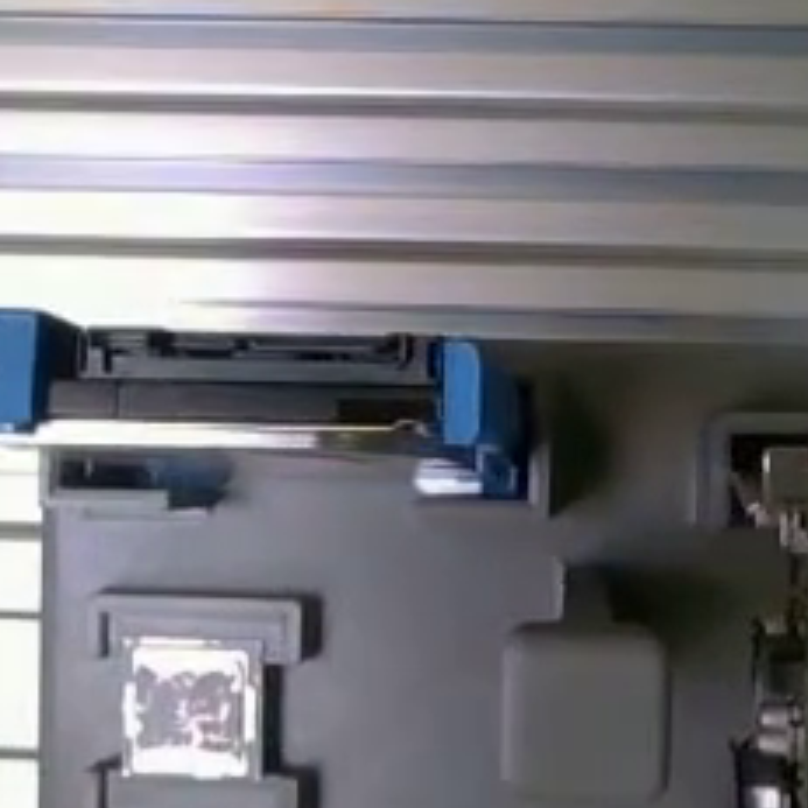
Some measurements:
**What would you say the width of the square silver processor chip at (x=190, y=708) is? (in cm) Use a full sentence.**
To fit around the square silver processor chip at (x=190, y=708), the fingers should spread 3.6 centimetres.

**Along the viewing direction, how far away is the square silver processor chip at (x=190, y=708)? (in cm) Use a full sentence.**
Along the camera's viewing axis, the square silver processor chip at (x=190, y=708) is 36.3 centimetres out.

